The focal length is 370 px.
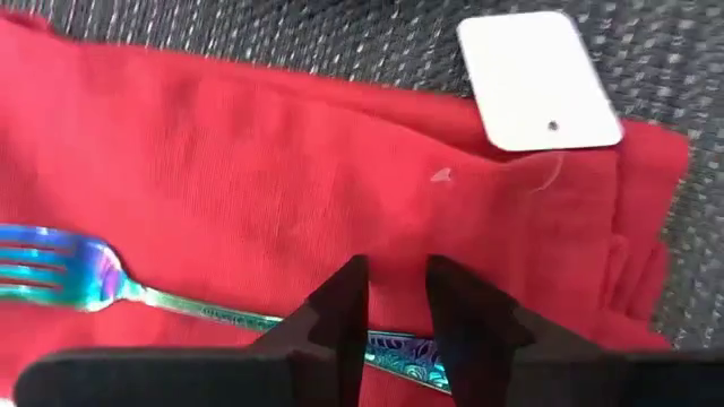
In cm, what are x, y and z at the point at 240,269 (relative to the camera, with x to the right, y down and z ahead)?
(-4.1, 2.1, 12.1)

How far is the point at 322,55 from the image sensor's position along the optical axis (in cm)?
11.7

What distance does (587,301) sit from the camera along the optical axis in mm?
107

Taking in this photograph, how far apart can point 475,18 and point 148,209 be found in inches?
4.84

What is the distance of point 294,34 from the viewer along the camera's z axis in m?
0.12

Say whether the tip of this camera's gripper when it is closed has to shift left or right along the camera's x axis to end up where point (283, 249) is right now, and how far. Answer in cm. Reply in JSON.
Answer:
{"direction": "left", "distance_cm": 3.7}

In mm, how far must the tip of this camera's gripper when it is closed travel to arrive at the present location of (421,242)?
12

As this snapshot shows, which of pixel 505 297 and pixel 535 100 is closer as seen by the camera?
pixel 505 297

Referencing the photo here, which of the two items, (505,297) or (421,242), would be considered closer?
(505,297)

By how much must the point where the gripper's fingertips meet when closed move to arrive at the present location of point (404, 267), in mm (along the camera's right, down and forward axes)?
(2, 0, 5)

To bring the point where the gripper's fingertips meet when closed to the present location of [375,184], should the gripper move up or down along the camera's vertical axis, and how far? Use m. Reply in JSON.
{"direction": "up", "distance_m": 0.026}

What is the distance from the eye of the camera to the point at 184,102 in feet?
0.40

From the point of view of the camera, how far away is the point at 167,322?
12.4 cm

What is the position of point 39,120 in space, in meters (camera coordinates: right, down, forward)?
(-0.115, -0.031, 0.127)

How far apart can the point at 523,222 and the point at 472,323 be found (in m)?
0.05

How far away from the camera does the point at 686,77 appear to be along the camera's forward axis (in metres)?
0.11

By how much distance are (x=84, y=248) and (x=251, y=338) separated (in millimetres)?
68

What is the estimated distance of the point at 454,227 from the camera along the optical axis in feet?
0.37

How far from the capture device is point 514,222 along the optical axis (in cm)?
11.0

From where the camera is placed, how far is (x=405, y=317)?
0.371 ft

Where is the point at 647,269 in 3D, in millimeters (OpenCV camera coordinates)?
(85, 19, 109)

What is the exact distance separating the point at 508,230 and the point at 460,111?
3.9cm

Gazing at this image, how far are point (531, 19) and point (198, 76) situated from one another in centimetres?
10.8

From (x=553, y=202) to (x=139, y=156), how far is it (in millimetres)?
135
